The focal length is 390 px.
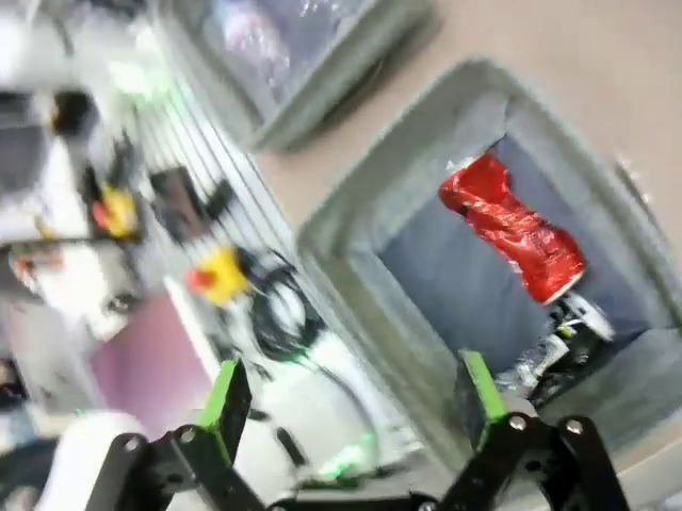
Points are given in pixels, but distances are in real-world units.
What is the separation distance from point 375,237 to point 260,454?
28.1cm

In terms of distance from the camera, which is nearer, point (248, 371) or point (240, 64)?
point (240, 64)

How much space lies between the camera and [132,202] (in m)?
0.790

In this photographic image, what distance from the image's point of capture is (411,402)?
294 mm

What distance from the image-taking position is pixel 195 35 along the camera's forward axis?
414 mm

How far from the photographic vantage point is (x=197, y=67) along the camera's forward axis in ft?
1.246

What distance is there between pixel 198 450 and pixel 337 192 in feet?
0.773

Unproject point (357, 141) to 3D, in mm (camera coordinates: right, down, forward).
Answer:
(16, -121, 367)

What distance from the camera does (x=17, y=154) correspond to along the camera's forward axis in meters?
1.843

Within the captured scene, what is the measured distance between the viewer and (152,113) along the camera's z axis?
2.484ft

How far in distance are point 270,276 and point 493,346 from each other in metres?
0.392

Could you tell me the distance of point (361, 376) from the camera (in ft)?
1.839

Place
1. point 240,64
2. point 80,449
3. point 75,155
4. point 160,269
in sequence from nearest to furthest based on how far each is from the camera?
point 80,449 → point 240,64 → point 160,269 → point 75,155

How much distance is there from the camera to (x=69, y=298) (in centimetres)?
89.7

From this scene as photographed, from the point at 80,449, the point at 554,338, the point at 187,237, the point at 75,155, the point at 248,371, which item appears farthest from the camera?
the point at 75,155

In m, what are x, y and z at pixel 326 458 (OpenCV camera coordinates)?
(-0.020, 0.265, 0.481)

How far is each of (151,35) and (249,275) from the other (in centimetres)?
65.6

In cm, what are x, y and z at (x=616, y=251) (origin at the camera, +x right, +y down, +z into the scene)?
(21.6, -0.9, 25.0)

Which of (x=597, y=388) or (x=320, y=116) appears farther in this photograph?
(x=320, y=116)

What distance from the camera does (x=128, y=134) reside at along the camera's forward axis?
750mm

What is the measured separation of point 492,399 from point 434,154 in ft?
0.832

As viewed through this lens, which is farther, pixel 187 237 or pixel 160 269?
pixel 160 269

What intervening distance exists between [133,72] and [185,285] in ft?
1.594
